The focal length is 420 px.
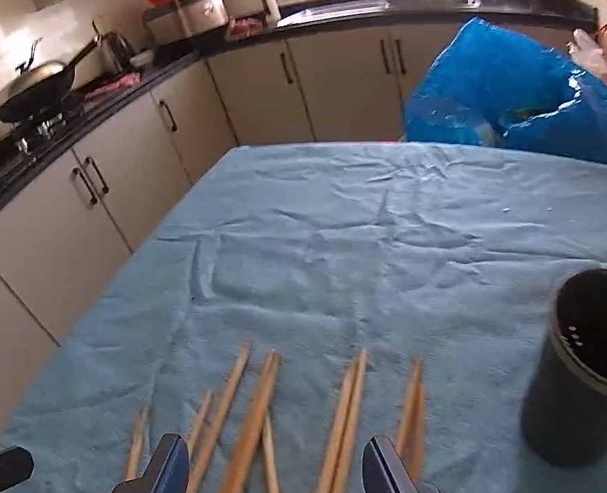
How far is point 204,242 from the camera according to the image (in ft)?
1.56

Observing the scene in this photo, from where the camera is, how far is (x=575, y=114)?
1.636 feet

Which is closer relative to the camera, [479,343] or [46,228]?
[479,343]

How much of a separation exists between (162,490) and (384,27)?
1.49 m

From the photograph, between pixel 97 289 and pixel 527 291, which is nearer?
pixel 527 291

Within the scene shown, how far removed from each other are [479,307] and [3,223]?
3.360 ft

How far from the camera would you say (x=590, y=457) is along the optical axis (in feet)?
0.62

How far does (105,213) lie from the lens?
3.832 ft

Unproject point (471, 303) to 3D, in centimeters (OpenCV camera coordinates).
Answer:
(13.8, 4.2, 32.5)

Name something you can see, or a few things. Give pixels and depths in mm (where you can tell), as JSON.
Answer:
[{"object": "dark perforated holder cup", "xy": [599, 367]}, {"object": "blue plastic bag", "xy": [508, 93], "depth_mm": 698}, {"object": "table", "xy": [385, 216], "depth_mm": 442}, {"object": "wok", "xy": [42, 88], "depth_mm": 1084}]

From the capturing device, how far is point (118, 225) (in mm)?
1217

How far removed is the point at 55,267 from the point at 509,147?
1078mm

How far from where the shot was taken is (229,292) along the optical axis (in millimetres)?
399

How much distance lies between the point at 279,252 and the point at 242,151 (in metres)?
0.29

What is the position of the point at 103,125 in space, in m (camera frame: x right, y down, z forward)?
(-0.587, -0.392, 1.141)

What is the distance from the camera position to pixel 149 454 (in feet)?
0.90

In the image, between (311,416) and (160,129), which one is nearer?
(311,416)

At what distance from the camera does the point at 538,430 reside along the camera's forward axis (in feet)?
0.69
